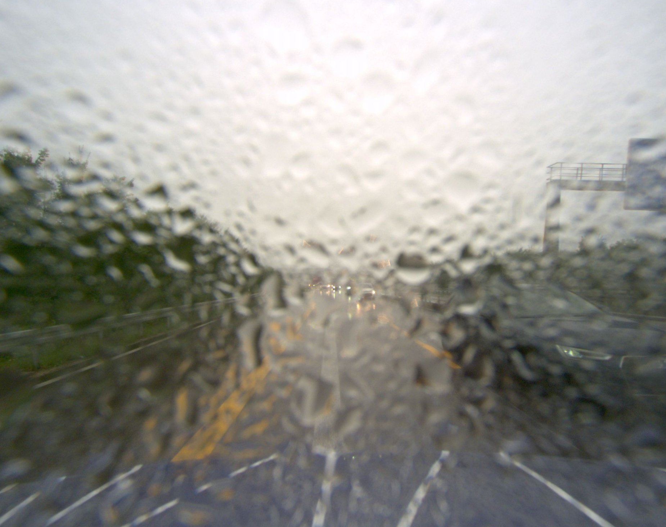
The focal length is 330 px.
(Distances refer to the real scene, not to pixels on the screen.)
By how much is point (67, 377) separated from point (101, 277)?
30.3ft

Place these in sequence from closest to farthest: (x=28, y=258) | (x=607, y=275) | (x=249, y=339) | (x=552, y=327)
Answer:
(x=552, y=327) → (x=249, y=339) → (x=28, y=258) → (x=607, y=275)

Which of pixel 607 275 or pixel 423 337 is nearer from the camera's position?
pixel 423 337

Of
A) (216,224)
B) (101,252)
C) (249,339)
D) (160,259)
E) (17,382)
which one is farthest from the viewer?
(216,224)

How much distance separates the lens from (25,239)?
11343mm

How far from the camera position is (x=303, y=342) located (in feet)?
30.1

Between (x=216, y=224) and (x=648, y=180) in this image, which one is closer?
(x=648, y=180)

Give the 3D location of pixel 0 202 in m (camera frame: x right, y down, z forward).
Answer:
(-10.00, -1.78, 10.10)

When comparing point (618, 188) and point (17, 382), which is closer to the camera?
point (17, 382)

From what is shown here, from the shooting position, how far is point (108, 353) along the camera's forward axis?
7856mm

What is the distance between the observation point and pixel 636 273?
131 feet

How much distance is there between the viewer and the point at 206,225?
89.7 ft

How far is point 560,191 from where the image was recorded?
2060 centimetres

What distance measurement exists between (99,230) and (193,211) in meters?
12.5

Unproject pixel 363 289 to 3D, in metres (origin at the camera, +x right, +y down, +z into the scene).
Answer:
(2.95, 2.63, 31.04)

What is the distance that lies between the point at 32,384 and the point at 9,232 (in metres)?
8.17

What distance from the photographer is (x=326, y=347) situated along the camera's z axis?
27.3 ft

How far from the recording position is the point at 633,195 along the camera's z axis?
20.2 m

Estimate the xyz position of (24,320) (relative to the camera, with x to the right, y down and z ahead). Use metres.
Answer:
(-9.40, 1.76, 9.94)

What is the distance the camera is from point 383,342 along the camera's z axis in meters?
8.76

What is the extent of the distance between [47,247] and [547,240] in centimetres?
2551

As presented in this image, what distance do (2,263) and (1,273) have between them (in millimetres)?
612

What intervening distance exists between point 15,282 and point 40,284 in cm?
94
